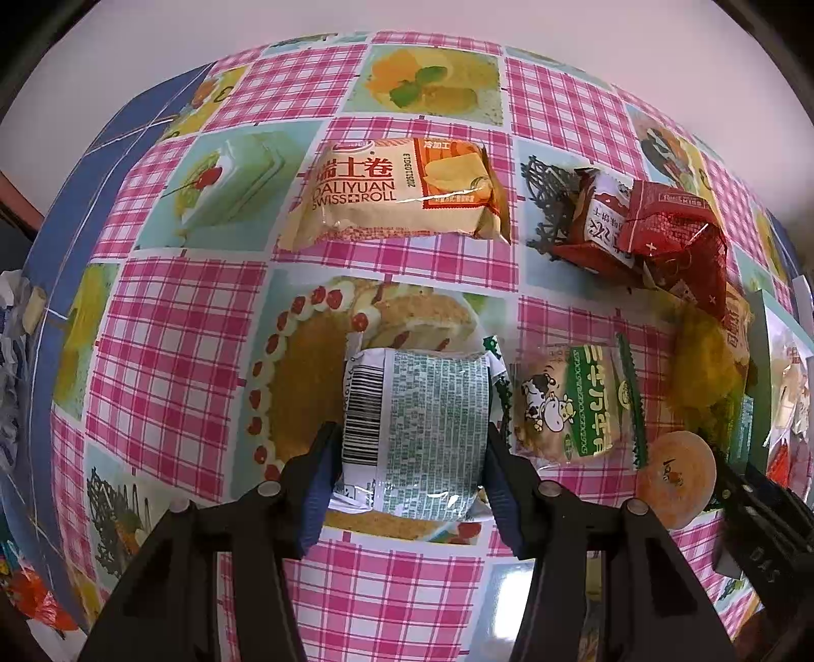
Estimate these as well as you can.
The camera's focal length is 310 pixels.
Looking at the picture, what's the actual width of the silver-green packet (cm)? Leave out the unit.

4.8

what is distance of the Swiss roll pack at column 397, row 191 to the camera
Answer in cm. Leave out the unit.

11.3

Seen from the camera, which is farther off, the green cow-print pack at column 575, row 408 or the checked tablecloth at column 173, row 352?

checked tablecloth

